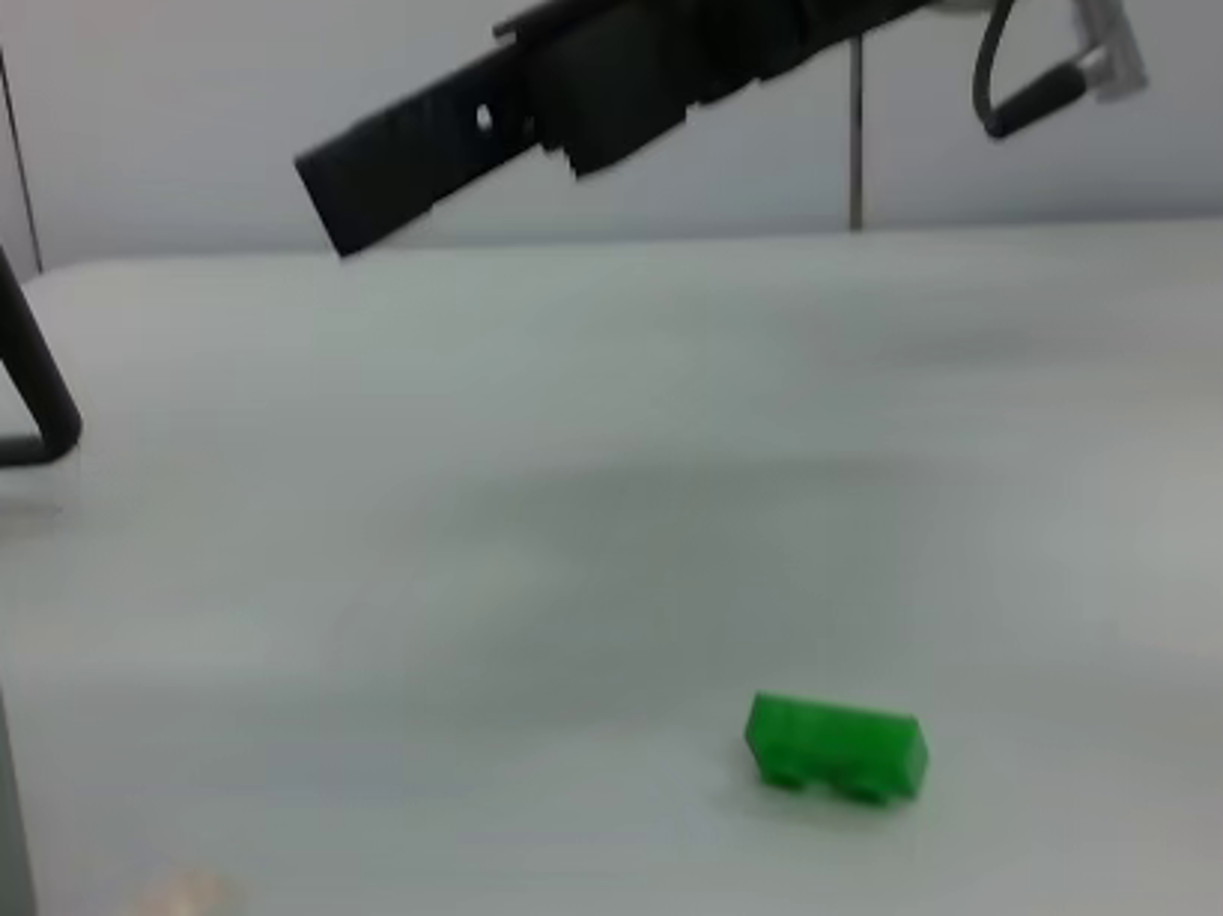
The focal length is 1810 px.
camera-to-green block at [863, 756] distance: 34.1 centimeters
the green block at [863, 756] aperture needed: 1.6 centimeters
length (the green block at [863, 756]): 3.3 centimeters
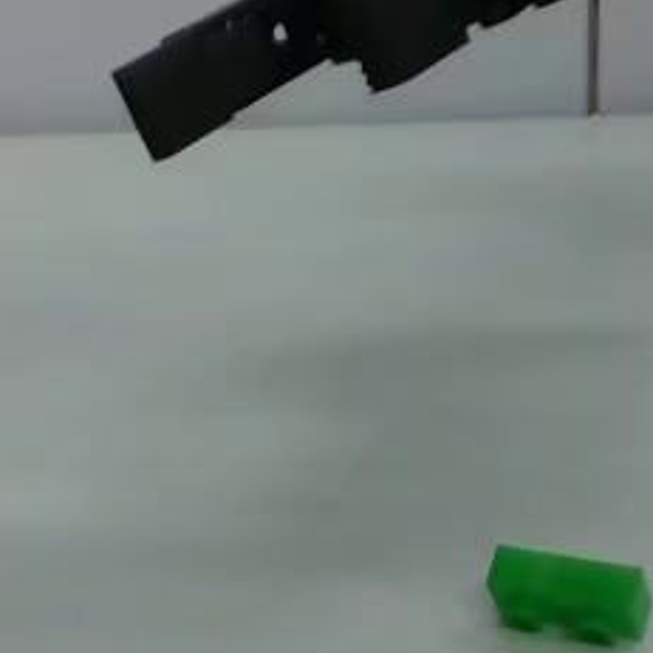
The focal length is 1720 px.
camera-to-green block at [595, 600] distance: 35.8 centimeters
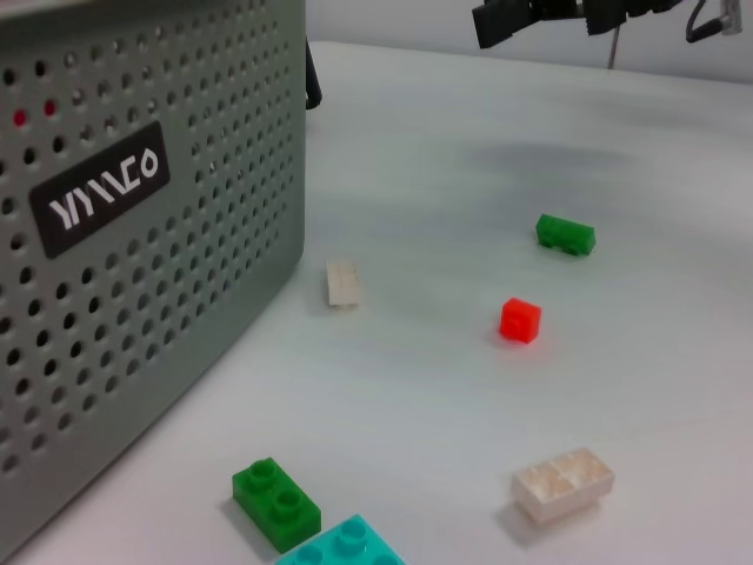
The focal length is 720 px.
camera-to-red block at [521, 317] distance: 33.3 centimeters
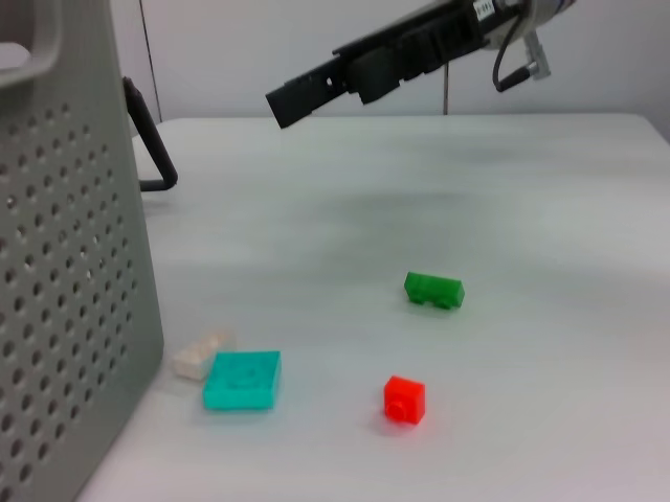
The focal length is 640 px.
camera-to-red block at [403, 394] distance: 27.4 centimeters
